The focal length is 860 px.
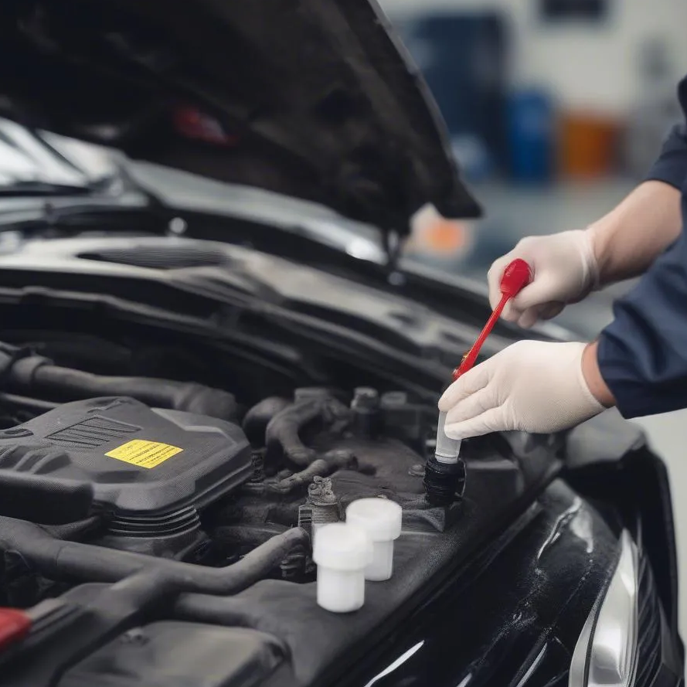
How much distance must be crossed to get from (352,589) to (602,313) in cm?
371

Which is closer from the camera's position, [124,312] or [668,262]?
[668,262]

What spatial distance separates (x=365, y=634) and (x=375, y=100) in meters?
0.81

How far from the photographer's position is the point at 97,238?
67.0 inches

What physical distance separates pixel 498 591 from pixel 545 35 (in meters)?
5.74

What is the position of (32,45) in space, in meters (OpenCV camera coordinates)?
(-0.48, -0.46, 1.34)

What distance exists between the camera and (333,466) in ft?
3.58

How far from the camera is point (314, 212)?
2.52 metres

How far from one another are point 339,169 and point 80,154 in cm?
77

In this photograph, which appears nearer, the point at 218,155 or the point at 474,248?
the point at 218,155

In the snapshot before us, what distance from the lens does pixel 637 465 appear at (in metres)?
1.33

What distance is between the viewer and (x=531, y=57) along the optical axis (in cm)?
612

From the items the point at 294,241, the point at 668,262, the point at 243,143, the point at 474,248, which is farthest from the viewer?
the point at 474,248

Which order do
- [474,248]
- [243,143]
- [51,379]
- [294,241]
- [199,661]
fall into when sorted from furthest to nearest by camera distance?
1. [474,248]
2. [294,241]
3. [243,143]
4. [51,379]
5. [199,661]

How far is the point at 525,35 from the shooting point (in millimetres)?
6096

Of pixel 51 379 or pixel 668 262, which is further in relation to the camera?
pixel 51 379

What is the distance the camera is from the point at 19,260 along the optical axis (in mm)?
1454

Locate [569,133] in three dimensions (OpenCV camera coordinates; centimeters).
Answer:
(156, -145, 591)

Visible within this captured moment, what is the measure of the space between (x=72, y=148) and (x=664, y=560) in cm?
155

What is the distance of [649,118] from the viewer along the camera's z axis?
214 inches

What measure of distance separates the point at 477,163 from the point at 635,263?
481 centimetres

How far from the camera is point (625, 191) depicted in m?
5.75

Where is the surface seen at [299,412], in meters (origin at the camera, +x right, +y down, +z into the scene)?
(-0.06, 0.09, 1.18)
